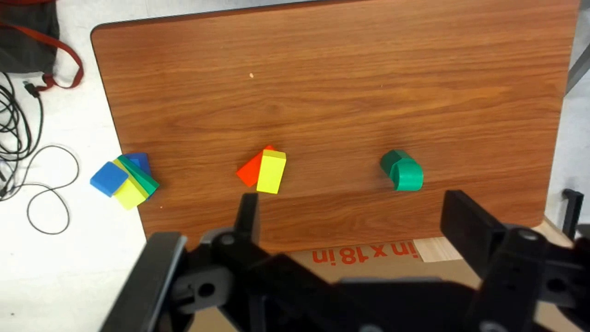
the point at (273, 264) camera depth: 9.3 cm
the point at (459, 244) camera depth: 14.5 cm
the point at (108, 307) camera depth: 151.3 cm
the point at (153, 269) camera depth: 9.7 cm
